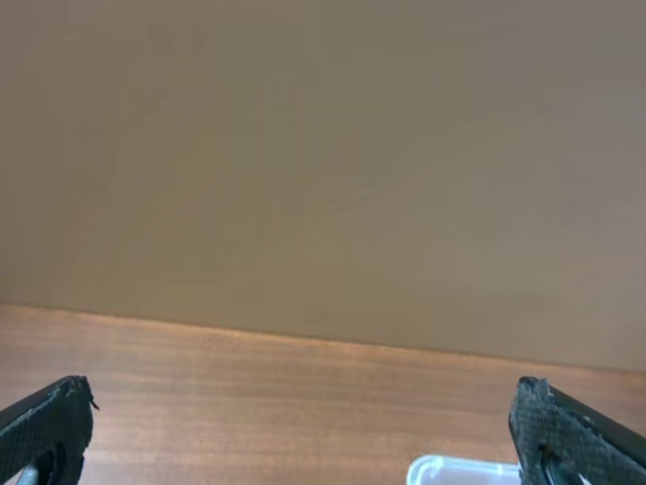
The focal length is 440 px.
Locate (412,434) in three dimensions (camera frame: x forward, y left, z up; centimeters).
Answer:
(55.6, -11.3, -24.3)

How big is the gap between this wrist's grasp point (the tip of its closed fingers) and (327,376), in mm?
525

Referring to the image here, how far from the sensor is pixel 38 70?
0.385m

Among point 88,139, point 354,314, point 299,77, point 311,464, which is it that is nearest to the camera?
point 299,77

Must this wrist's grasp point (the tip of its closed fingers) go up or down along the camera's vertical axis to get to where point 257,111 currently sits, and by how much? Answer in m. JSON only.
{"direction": "up", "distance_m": 0.157}

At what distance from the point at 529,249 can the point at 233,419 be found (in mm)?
412

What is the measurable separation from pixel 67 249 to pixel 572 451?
580 mm

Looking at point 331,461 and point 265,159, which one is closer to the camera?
point 265,159

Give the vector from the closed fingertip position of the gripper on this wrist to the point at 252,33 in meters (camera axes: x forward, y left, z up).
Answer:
(0.268, 0.054, 0.209)

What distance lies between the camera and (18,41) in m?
0.368

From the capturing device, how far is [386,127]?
420mm

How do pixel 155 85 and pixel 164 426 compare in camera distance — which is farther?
pixel 164 426

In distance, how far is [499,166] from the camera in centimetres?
45.1

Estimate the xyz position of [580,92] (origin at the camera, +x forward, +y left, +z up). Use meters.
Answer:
(0.397, -0.229, 0.134)

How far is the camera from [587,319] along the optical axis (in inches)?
24.57

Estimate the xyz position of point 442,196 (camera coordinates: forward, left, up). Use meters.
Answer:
(0.476, -0.127, 0.050)

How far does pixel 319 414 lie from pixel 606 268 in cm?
40.1

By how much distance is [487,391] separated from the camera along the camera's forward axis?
24.60 inches

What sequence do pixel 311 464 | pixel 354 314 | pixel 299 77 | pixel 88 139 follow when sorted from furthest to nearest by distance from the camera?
pixel 354 314 > pixel 311 464 > pixel 88 139 > pixel 299 77

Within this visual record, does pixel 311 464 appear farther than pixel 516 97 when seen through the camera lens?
Yes

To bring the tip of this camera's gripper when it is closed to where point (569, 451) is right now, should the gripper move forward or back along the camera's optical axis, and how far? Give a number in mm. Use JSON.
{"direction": "back", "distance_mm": 18}

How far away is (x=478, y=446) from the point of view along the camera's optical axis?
1.837 feet

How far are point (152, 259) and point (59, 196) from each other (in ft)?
0.416

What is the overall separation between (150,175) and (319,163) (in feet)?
0.595

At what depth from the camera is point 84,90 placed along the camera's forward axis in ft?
1.305

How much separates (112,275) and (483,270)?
47.6cm

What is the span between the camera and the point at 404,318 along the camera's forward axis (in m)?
0.618
